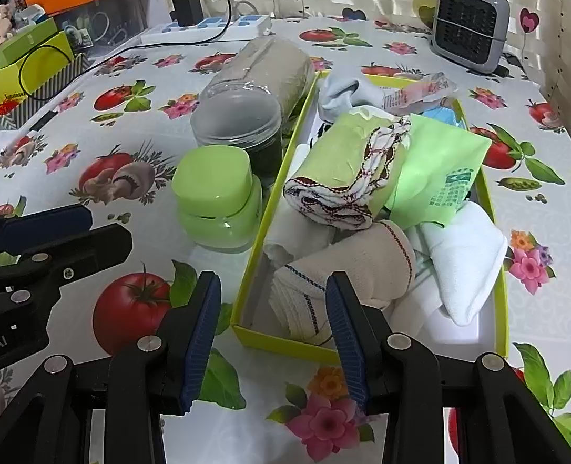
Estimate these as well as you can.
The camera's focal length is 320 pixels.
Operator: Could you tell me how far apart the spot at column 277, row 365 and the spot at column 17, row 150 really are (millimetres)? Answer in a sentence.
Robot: Taking depth into account, the spot at column 277, row 365 and the spot at column 17, row 150 are 477 mm apart.
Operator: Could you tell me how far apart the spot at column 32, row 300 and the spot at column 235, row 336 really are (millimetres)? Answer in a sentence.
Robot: Taking depth into account, the spot at column 32, row 300 and the spot at column 235, row 336 are 133 mm apart.
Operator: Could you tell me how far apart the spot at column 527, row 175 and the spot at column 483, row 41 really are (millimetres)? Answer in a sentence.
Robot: Taking depth into account, the spot at column 527, row 175 and the spot at column 483, row 41 are 232 mm apart.
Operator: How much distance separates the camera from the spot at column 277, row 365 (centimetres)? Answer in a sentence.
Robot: From where the picture was taken, the spot at column 277, row 365 is about 17.9 cm away.
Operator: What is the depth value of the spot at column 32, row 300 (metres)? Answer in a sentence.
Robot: The camera sees the spot at column 32, row 300 at a depth of 0.073 m.
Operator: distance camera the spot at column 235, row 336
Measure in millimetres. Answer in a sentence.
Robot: The distance between the lens and the spot at column 235, row 336 is 191 mm.
